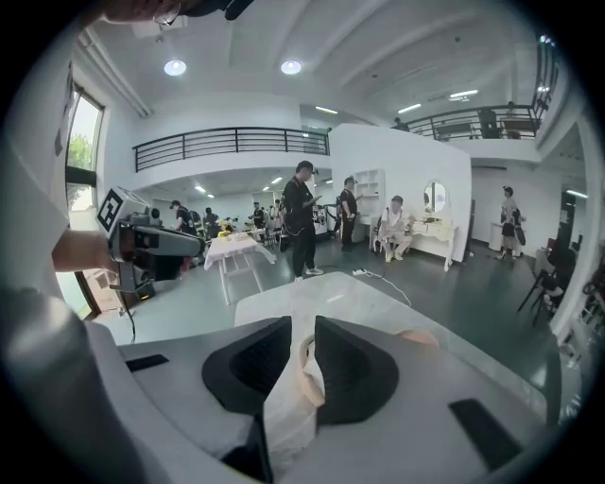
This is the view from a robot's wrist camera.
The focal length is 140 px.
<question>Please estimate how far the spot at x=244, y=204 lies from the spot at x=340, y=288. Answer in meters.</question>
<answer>Approx. 7.51 m</answer>
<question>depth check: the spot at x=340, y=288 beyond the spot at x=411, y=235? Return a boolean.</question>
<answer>False</answer>
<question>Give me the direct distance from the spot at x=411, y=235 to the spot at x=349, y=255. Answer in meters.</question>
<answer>Approx. 1.35 m</answer>
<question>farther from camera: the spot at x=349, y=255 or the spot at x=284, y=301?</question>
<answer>The spot at x=349, y=255</answer>
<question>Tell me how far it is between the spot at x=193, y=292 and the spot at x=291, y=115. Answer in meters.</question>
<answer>Approx. 5.43 m</answer>
